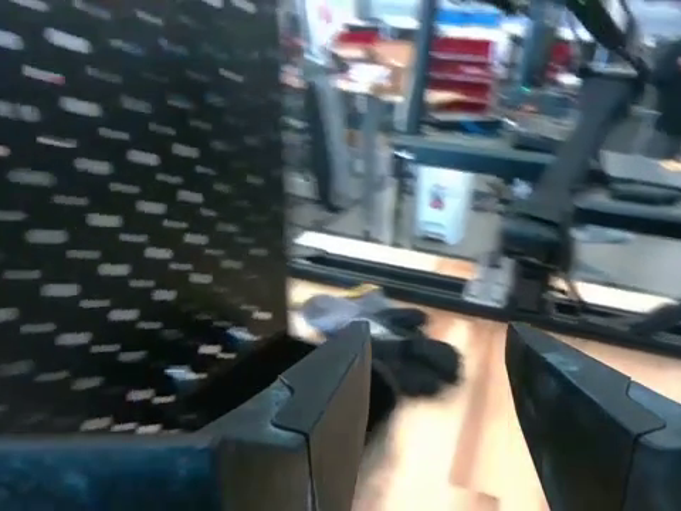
Looking through the camera, the peg board at (112, 189) is about 0.209 meters away.
The lateral offset of the peg board at (112, 189) from the gripper fingertips is 0.141 meters to the left.
The gripper, to aim squarely at the peg board at (112, 189), must move in the image up.
